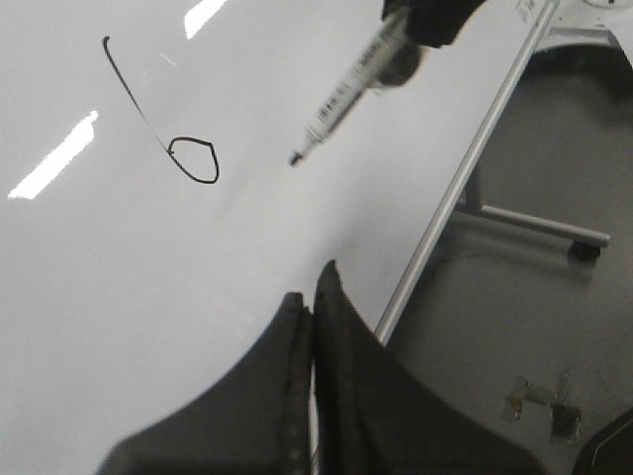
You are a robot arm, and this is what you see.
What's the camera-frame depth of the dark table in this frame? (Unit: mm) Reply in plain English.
I can't see the dark table here.

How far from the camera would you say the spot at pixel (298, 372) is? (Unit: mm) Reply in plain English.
The depth is 87 mm.

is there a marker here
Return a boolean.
true

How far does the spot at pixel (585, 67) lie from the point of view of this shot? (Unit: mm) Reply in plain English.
Its depth is about 1517 mm.

